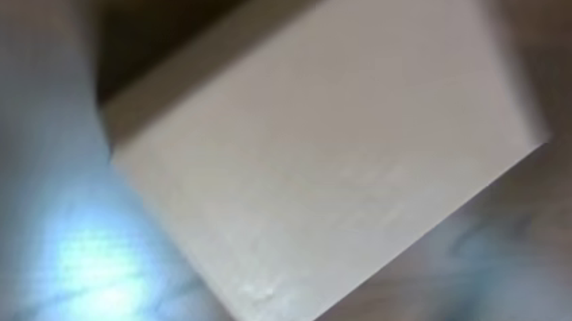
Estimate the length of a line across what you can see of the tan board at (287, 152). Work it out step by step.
Real size ≈ 20.8 cm
Opposite edges: (174, 239), (484, 2)
Size in pixels = √((484 − 174)² + (239 − 2)²) = 390 px
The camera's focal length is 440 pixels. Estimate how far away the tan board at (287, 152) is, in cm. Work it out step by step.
Distance = focal length × real size ÷ size in pixels = 440 × 20.8 ÷ 390 = 23.5 cm
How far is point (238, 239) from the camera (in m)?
0.224
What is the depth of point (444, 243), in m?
0.476
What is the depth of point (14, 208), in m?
0.286
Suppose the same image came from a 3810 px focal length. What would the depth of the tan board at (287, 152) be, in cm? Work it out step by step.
Distance = focal length × real size ÷ size in pixels = 3810 × 20.8 ÷ 390 = 203.2 cm
